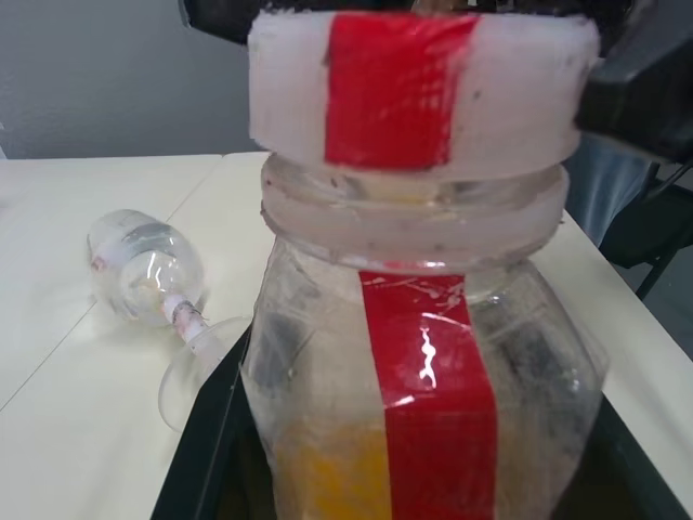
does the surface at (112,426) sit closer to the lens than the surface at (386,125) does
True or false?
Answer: False
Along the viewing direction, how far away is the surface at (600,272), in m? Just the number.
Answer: 0.321
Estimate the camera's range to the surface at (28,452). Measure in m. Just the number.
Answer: 0.217
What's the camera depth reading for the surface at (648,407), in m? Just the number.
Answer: 0.226
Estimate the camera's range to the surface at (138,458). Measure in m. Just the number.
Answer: 0.210
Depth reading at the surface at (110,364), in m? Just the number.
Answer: 0.260
